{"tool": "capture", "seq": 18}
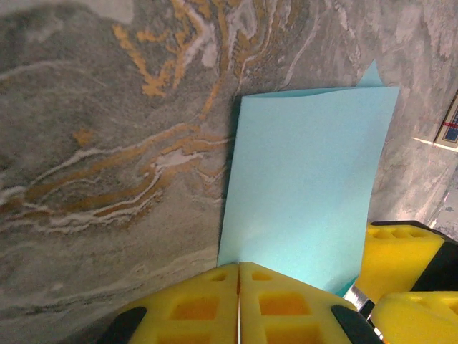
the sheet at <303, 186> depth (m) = 0.100
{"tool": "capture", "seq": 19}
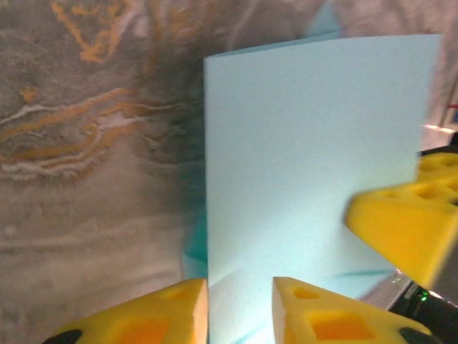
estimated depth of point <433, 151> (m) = 0.161
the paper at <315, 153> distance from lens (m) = 0.116
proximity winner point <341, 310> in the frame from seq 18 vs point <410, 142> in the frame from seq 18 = point <341, 310> in the frame from seq 18
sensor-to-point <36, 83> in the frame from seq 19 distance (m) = 0.065
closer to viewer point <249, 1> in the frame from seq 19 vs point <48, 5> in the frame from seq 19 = point <48, 5> in the frame from seq 19
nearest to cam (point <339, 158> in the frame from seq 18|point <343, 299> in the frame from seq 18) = point <343, 299> in the frame from seq 18
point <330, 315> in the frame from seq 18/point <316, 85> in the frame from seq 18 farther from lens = point <316, 85> in the frame from seq 18
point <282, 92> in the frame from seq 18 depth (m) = 0.075
